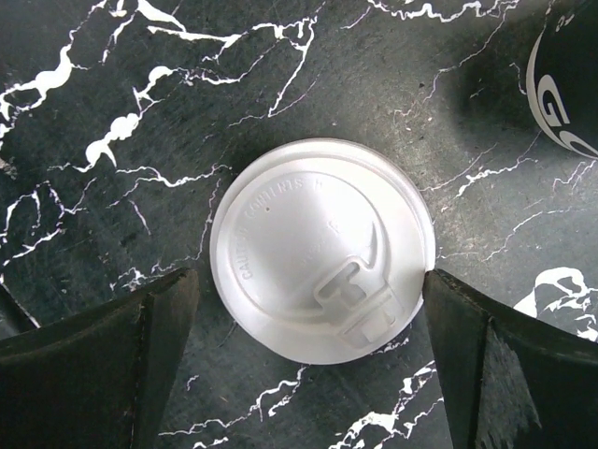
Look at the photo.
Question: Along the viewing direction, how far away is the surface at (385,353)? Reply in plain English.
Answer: Approximately 177 millimeters.

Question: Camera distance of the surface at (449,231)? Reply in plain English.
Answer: About 165 millimeters from the camera.

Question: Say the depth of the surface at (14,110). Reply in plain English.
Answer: Roughly 177 millimeters from the viewpoint.

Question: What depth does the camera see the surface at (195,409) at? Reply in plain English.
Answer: Approximately 192 millimeters.

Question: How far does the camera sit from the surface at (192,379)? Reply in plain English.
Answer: Roughly 190 millimeters from the viewpoint.

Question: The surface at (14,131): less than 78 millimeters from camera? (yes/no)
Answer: No

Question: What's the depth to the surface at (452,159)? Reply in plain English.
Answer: About 160 millimeters.

